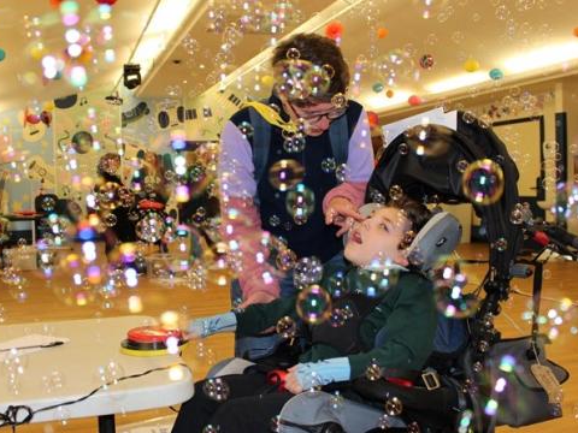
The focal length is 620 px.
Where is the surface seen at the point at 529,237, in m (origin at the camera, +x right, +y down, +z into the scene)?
(0.57, 0.05, 1.49)

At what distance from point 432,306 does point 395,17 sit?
5631 mm

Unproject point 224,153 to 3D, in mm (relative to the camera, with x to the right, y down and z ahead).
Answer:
(-195, -191, 1862)

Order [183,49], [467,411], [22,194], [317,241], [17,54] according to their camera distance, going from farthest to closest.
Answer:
[22,194]
[183,49]
[17,54]
[317,241]
[467,411]

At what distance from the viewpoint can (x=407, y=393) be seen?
126 cm

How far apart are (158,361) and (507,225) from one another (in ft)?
2.73

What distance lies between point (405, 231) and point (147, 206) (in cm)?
486

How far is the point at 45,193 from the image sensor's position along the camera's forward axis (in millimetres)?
11307

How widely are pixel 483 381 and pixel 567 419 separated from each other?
161 cm

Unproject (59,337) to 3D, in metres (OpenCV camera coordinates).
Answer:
(-0.56, 0.30, 1.48)

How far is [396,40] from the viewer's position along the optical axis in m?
7.43

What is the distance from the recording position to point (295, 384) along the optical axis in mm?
1316

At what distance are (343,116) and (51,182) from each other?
11.1m

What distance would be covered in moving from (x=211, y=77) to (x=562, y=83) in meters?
4.84

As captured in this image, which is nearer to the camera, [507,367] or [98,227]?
[507,367]

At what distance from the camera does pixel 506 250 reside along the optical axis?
141 cm

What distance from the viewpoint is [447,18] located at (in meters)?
6.52

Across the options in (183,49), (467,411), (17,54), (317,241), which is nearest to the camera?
(467,411)

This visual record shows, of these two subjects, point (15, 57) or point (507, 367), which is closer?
point (507, 367)

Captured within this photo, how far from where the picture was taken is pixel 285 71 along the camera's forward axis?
1.84 m

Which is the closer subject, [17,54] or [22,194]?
[17,54]

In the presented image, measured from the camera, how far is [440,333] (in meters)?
1.51

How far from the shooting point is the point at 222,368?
65.5 inches
